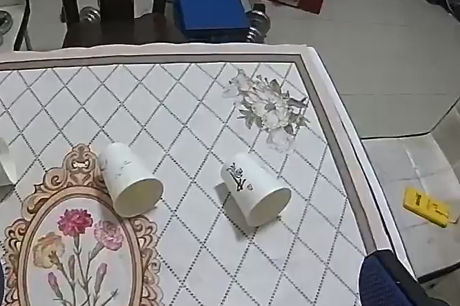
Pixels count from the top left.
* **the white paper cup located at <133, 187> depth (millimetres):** 536
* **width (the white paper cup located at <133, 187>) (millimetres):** 61
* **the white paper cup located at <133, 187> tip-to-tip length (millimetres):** 105
